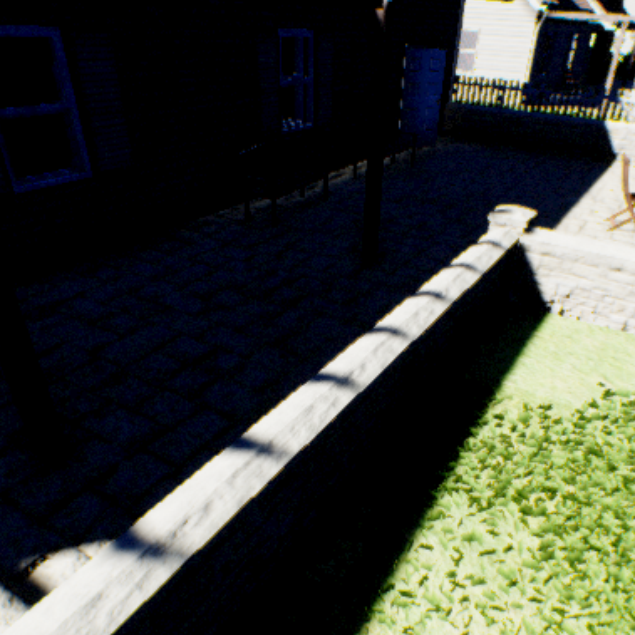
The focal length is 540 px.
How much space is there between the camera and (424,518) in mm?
3654

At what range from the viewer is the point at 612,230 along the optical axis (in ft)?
29.5

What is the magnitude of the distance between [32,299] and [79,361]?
163cm

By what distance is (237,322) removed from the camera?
19.6ft

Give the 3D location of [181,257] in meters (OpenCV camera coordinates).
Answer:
(-1.82, -0.77, 7.63)

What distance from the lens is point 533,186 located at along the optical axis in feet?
37.6

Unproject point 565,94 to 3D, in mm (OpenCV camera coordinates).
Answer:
(7790, -6844, 17198)

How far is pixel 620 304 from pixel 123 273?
6.01 metres

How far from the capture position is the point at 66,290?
6.64 m

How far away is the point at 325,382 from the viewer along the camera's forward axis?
11.4 feet

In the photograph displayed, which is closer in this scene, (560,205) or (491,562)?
(491,562)

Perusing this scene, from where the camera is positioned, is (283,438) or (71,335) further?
(71,335)

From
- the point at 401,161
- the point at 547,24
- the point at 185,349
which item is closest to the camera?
the point at 185,349

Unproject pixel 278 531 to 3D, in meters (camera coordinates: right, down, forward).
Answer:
(-0.23, 1.29, 3.11)

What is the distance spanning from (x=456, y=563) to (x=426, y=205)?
779 cm

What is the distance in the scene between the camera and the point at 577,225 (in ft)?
30.3

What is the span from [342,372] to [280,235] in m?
5.19

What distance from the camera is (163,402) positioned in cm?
468

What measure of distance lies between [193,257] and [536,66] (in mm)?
20937

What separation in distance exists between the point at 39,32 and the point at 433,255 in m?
5.31

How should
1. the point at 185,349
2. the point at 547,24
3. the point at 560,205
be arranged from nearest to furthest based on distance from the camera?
the point at 185,349 < the point at 560,205 < the point at 547,24

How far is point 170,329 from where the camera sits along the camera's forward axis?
5.84 m

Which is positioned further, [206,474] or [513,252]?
[513,252]
